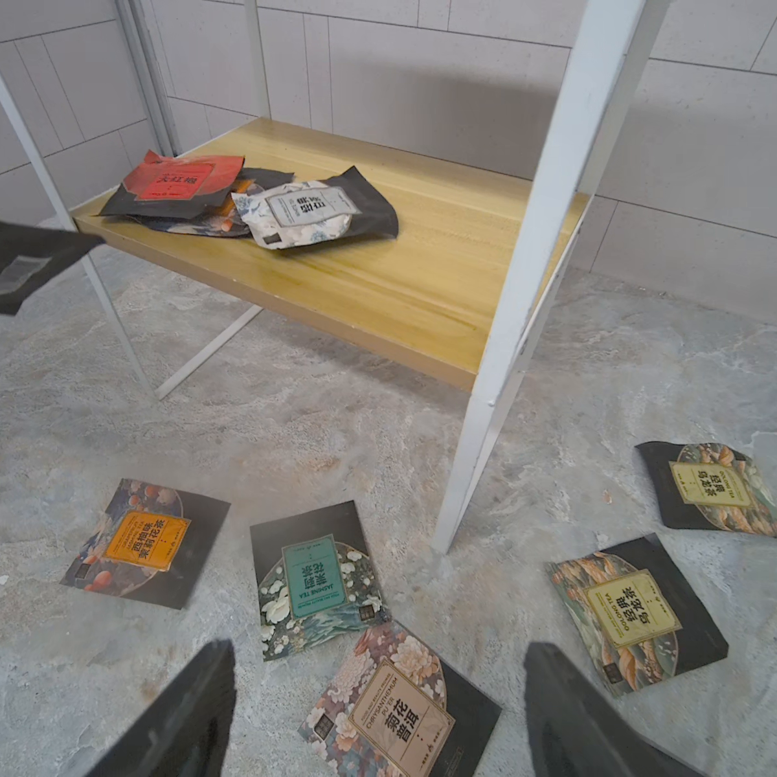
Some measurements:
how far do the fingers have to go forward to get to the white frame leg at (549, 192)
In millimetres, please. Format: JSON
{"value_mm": 81}

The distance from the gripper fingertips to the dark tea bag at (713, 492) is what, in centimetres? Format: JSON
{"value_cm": 35.9}

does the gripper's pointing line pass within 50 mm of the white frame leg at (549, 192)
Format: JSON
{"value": false}

